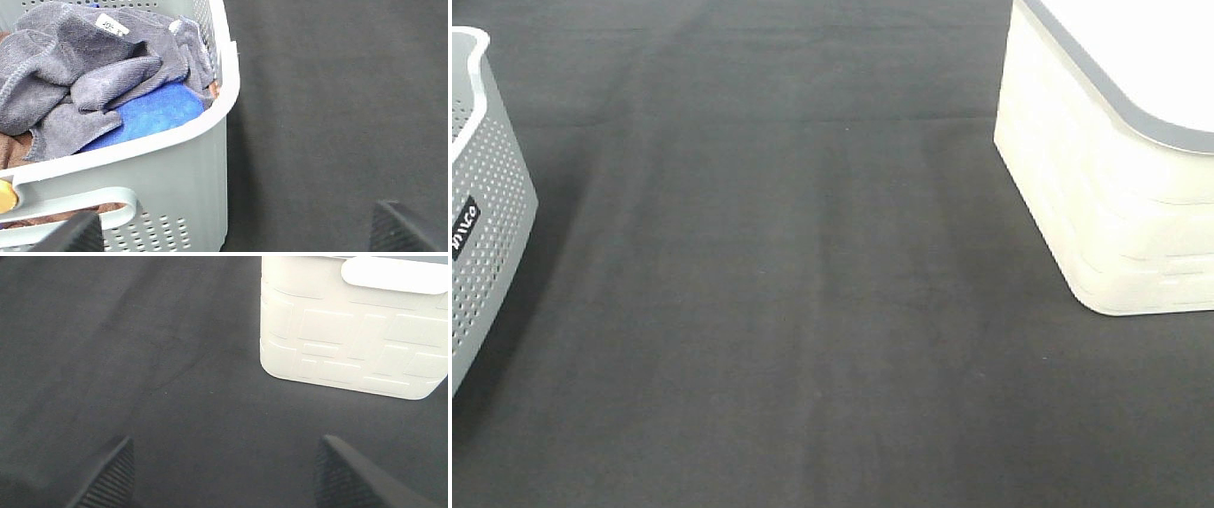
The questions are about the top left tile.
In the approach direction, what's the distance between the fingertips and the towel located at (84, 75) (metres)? approximately 0.292m
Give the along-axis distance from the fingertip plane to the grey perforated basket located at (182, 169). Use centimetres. approximately 12.1cm
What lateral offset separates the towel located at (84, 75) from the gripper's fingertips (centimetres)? 13.1cm left
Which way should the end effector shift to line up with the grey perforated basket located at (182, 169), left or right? left
